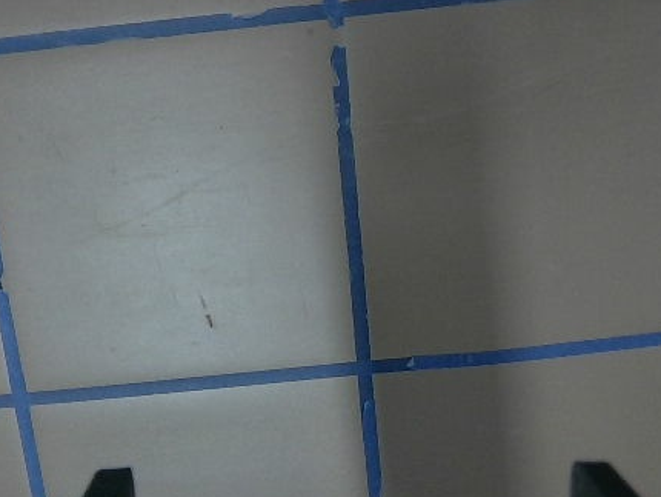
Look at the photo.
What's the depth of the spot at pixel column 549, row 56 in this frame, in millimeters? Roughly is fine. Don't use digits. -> Four hundred fifty-two millimetres.
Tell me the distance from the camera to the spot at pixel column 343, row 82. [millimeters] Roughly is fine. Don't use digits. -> Four hundred fifty millimetres.
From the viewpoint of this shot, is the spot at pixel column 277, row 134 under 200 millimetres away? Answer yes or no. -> No.
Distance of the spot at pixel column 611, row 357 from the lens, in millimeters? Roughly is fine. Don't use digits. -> Five hundred three millimetres.
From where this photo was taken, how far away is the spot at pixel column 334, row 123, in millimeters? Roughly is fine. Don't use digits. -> Four hundred fifty-six millimetres.
